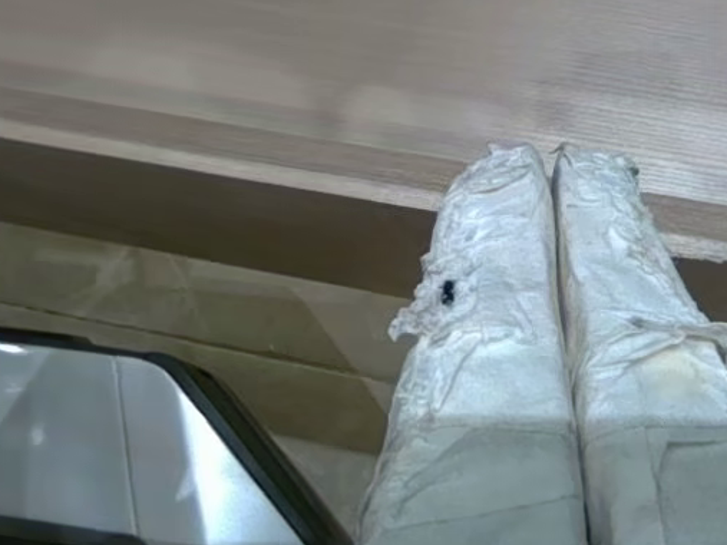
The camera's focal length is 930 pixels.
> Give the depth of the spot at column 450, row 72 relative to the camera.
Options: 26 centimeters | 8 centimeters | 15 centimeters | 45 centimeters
45 centimeters
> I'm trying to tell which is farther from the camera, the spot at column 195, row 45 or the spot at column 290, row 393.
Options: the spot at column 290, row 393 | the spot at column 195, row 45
the spot at column 290, row 393
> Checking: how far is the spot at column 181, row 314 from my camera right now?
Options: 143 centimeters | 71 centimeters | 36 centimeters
71 centimeters
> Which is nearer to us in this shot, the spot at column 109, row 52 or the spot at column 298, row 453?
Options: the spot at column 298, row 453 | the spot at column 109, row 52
the spot at column 109, row 52
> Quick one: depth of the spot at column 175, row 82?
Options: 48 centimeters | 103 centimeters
48 centimeters
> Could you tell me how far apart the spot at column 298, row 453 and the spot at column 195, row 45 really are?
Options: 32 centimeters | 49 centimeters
32 centimeters
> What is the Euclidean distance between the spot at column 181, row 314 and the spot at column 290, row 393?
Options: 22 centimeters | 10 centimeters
10 centimeters
